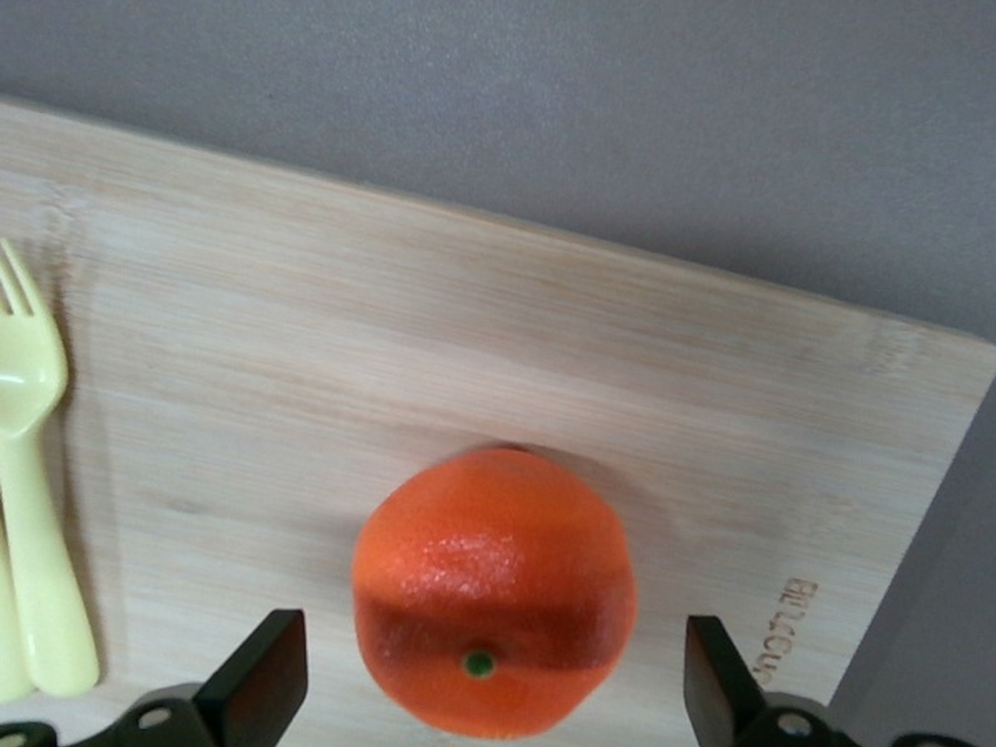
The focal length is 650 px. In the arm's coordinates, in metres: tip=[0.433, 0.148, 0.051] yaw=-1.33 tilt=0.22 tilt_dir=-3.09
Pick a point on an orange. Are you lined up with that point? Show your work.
Orange: pixel (494, 589)
Going straight down, the gripper lands at: (496, 650)
Error right in the picture ~ 0.001 m
Error up in the picture ~ 0.024 m
Picture right, in the arm's axes = (cos(yaw), sin(yaw)) = (cos(-1.33), sin(-1.33)) = (0.238, -0.971)
Picture up, in the arm's axes = (-sin(yaw), cos(yaw)) = (0.971, 0.238)
Move = error right * picture right + error up * picture up = 0.001 * (0.238, -0.971) + 0.024 * (0.971, 0.238) = (0.024, 0.005) m
Target = tip + move = (0.433, 0.148) + (0.024, 0.005) = (0.457, 0.153) m
Length of the move = sqrt(0.024**2 + 0.005**2) = 0.025 m
Lined up (within 0.02 m)? 0.025 >= 0.02, so no
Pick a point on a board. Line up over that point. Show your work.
Board: pixel (499, 316)
Going straight down, the gripper lands at: (496, 650)
Error right in the picture ~ 0.000 m
Error up in the picture ~ 0.078 m
Picture right, in the arm's axes = (cos(yaw), sin(yaw)) = (cos(-1.33), sin(-1.33)) = (0.238, -0.971)
Picture up, in the arm's axes = (-sin(yaw), cos(yaw)) = (0.971, 0.238)
Move = error right * picture right + error up * picture up = 0.000 * (0.238, -0.971) + 0.078 * (0.971, 0.238) = (0.076, 0.019) m
Target = tip + move = (0.433, 0.148) + (0.076, 0.019) = (0.509, 0.167) m
Length of the move = sqrt(0.076**2 + 0.019**2) = 0.078 m
Lined up before the move (within 0.02 m)? 0.078 >= 0.02, so no
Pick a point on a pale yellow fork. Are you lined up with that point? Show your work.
Pale yellow fork: pixel (37, 499)
Going straight down, the gripper lands at: (496, 650)
Error right in the picture ~ -0.145 m
Error up in the picture ~ 0.025 m
Picture right, in the arm's axes = (cos(yaw), sin(yaw)) = (cos(-1.33), sin(-1.33)) = (0.238, -0.971)
Picture up, in the arm's axes = (-sin(yaw), cos(yaw)) = (0.971, 0.238)
Move = error right * picture right + error up * picture up = -0.145 * (0.238, -0.971) + 0.025 * (0.971, 0.238) = (-0.010, 0.147) m
Target = tip + move = (0.433, 0.148) + (-0.010, 0.147) = (0.423, 0.295) m
Length of the move = sqrt((-0.010)**2 + 0.147**2) = 0.147 m
Lined up (within 0.02 m)? 0.147 >= 0.02, so no
